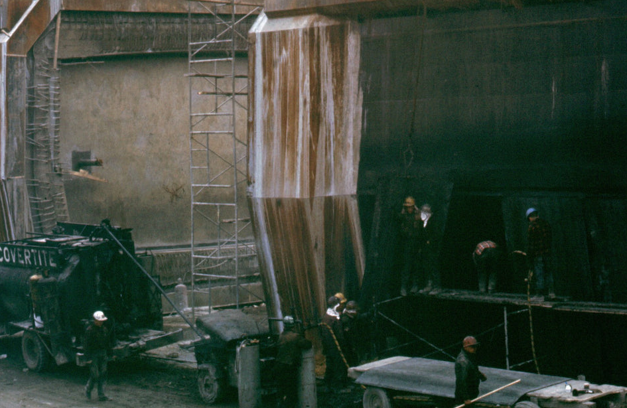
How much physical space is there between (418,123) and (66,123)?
36.3 feet

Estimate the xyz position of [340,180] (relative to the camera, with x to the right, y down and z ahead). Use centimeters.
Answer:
(49, -43, 1661)

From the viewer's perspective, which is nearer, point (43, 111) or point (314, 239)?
point (314, 239)

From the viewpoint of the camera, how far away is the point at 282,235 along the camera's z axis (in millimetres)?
17178

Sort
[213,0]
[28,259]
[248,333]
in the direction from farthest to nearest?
[213,0] > [28,259] > [248,333]

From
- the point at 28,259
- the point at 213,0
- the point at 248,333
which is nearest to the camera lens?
the point at 248,333

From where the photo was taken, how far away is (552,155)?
14.4 metres

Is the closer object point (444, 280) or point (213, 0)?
point (444, 280)

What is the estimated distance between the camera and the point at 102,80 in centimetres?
2374

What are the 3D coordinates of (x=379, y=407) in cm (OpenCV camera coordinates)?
(97, 295, 1309)

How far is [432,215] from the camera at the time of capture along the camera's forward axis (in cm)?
1554

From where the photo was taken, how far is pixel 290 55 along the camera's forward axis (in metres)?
16.9

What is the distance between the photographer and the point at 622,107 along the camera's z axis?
13698 mm

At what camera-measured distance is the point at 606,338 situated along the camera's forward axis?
14006 millimetres

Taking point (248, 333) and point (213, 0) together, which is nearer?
point (248, 333)

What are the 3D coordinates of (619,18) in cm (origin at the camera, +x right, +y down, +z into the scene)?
(471, -286, 1364)

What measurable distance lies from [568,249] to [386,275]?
3.33 m

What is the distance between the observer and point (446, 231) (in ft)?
51.1

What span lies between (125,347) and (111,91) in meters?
9.59

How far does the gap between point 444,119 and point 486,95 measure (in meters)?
0.88

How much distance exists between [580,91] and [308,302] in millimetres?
6432

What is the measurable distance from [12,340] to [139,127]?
6859 millimetres

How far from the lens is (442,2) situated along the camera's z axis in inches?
599
